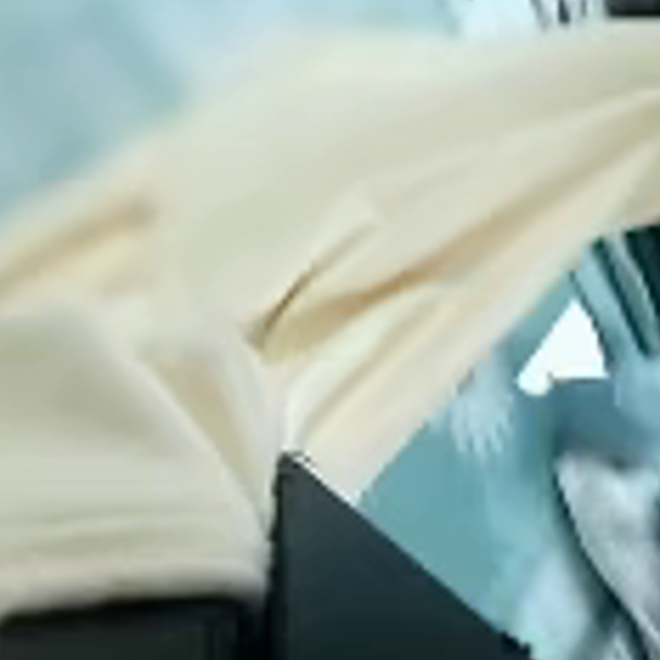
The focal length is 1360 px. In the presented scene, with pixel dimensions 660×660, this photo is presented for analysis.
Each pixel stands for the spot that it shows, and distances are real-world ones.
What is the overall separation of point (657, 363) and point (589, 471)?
16.1cm

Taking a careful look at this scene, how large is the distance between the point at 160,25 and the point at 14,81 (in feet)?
0.366

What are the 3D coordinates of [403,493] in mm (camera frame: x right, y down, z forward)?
(40, 89, 739)

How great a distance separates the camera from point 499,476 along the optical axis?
0.816 m

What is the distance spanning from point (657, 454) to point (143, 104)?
0.403m

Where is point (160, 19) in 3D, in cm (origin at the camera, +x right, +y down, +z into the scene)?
(-8.5, -15.6, 67.6)

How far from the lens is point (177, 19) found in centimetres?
68.6

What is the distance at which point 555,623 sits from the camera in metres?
0.817

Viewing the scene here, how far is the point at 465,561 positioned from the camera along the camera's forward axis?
76.6 centimetres

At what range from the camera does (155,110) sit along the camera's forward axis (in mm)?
657

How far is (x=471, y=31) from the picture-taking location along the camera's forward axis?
93.0 centimetres

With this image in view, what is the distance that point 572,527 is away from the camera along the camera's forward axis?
2.831 feet

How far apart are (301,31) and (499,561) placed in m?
0.326

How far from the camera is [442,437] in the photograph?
78.4 centimetres

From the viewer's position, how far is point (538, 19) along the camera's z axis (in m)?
1.018

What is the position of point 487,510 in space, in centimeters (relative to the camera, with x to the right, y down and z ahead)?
(9.2, 10.5, 79.7)

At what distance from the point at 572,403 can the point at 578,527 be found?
8.9 centimetres
